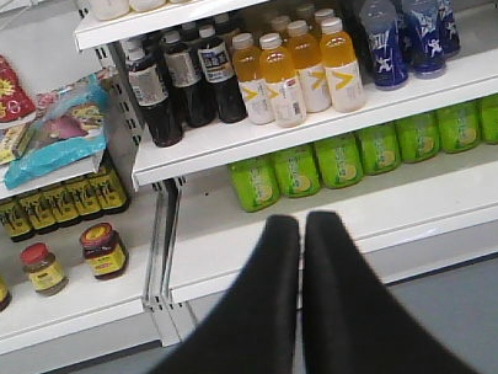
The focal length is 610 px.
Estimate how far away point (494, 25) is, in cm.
139.7
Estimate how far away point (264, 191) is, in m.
1.295
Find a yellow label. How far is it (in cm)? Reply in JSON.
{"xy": [112, 262], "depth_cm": 127.6}
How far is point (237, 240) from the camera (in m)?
1.274
